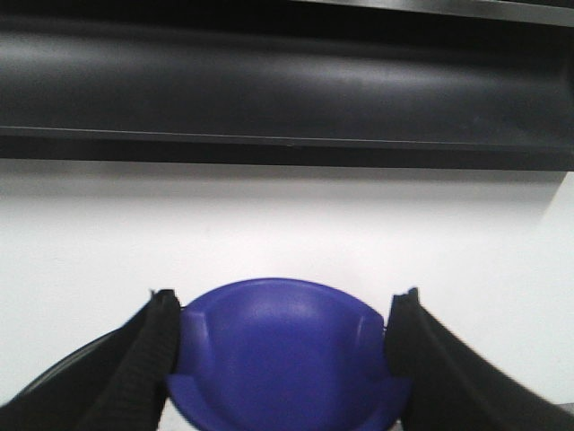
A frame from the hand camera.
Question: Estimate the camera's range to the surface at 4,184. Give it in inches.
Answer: 14.6

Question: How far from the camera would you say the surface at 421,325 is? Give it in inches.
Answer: 3.8

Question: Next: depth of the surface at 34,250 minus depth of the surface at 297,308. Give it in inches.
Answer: 10.3

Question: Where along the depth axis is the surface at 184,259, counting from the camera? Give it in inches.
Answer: 16.4

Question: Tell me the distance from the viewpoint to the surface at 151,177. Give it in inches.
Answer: 15.4

